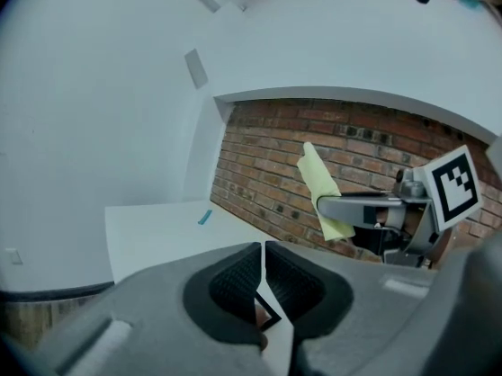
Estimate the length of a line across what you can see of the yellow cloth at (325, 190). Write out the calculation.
Actual span: about 3.7 cm
Opposite edges: (311, 196), (336, 186)
Apparent span = sqrt((336 - 311)^2 + (196 - 186)^2) = 27 px
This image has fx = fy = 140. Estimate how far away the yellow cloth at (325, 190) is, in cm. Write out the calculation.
Distance = focal length * actual span / apparent span = 140 * 3.7 / 27 = 19.2 cm
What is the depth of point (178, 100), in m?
0.65
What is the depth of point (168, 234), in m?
0.42
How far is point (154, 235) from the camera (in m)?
0.38
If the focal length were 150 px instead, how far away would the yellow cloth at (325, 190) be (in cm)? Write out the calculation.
Distance = focal length * actual span / apparent span = 150 * 3.7 / 27 = 20.6 cm
